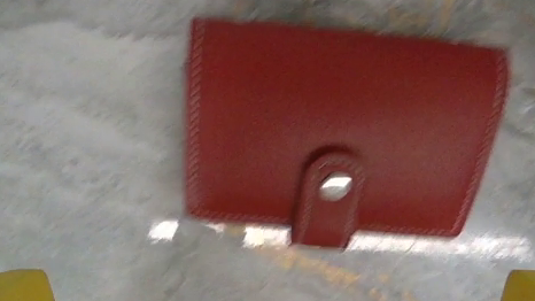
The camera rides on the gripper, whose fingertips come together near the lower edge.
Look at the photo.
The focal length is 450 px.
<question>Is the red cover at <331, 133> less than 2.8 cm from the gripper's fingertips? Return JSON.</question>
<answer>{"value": false}</answer>
